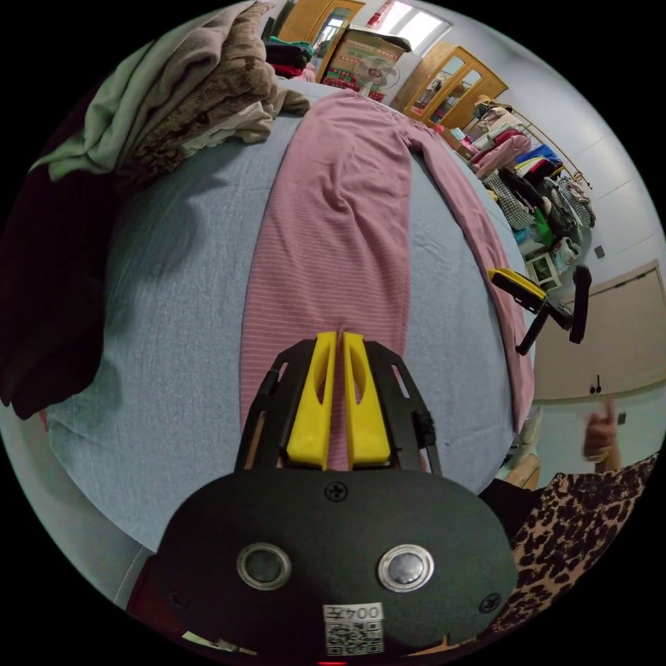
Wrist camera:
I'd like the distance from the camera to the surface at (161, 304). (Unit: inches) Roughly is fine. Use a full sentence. The distance from the camera to the surface at (161, 304) is 5in.
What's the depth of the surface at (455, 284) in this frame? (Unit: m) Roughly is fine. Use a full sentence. The z-distance from the camera to the surface at (455, 284) is 0.27m.
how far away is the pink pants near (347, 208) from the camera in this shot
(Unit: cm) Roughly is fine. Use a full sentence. In this image, the depth of the pink pants near (347, 208) is roughly 21cm.
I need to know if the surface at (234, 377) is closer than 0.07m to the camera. no
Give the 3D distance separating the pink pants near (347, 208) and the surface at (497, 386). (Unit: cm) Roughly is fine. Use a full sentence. The real-world distance between the pink pants near (347, 208) and the surface at (497, 386) is approximately 37cm.
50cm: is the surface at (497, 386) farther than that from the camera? no
